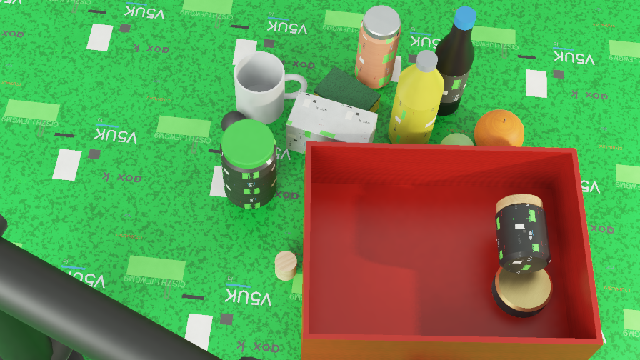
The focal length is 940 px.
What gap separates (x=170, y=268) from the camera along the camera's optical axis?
1402 mm

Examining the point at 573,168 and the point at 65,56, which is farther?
the point at 65,56

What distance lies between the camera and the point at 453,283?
1406mm

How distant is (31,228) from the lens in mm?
1423

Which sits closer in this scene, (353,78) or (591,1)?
(353,78)

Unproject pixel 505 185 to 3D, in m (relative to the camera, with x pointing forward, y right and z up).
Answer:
(1.478, 0.292, -0.008)

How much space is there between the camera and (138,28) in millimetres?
1602

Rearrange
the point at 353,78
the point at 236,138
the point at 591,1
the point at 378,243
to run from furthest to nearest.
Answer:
1. the point at 591,1
2. the point at 353,78
3. the point at 378,243
4. the point at 236,138

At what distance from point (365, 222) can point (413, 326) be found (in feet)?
0.589

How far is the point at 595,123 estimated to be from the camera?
1549mm

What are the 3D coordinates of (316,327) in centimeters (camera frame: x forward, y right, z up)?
(136.6, -0.6, -21.5)

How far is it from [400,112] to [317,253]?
0.249 metres

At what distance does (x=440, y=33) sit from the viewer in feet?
5.319

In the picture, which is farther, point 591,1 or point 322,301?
point 591,1

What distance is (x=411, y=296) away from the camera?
4.571 feet

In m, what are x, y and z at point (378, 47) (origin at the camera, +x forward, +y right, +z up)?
(1.455, 0.091, 0.205)

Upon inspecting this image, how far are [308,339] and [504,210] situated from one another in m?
0.350

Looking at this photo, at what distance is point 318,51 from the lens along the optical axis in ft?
5.232

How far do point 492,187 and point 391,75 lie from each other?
0.250 meters

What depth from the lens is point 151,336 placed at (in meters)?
0.889

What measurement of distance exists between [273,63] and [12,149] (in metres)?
0.434

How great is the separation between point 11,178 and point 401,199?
0.609 meters

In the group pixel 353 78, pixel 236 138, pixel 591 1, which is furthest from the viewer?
pixel 591 1
